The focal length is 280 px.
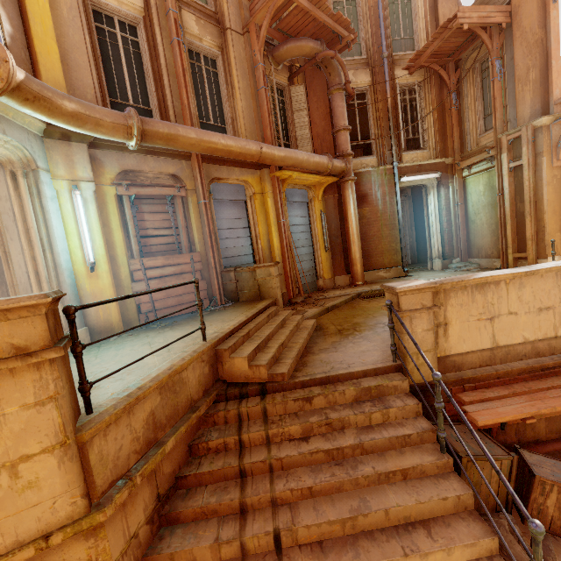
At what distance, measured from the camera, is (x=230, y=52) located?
328 inches

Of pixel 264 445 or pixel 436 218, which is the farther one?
pixel 436 218

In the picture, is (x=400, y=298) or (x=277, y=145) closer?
(x=400, y=298)

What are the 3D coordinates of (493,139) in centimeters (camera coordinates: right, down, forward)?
(735, -487, 970)

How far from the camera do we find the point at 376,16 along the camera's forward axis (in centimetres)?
1080

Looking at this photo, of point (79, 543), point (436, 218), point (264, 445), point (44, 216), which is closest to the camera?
point (79, 543)

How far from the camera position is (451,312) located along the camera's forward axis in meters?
4.27

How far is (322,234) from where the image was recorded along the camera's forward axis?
11.0m

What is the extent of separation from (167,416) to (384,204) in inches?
429

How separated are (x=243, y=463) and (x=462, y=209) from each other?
1228 centimetres

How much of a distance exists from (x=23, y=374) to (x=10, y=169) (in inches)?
172

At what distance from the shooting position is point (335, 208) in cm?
1123

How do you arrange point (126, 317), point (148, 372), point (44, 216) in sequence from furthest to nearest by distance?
point (126, 317)
point (44, 216)
point (148, 372)

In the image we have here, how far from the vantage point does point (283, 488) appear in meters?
3.16

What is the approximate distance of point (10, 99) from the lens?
3773 millimetres

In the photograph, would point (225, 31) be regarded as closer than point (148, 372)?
No

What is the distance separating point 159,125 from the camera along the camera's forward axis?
5645 millimetres

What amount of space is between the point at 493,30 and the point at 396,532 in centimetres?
1348

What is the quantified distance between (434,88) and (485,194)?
473cm

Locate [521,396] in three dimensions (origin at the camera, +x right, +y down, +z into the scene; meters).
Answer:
(3.39, 1.64, 3.96)

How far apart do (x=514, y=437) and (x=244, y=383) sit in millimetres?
4357

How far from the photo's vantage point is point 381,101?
11117mm

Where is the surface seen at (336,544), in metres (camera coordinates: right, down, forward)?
(0.56, 2.66, 2.83)
